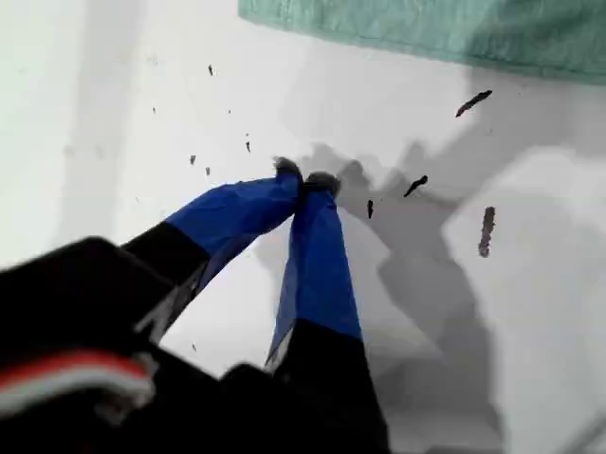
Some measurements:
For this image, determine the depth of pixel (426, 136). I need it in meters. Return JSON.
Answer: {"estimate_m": 0.160}
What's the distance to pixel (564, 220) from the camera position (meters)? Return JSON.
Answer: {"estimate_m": 0.142}
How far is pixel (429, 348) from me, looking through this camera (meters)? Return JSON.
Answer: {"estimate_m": 0.176}
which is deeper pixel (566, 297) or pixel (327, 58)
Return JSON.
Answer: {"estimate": "pixel (327, 58)"}
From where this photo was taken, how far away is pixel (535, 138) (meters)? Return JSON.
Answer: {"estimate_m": 0.142}
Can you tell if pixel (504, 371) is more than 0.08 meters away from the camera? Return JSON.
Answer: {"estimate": true}
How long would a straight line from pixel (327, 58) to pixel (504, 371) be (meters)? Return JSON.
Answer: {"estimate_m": 0.128}
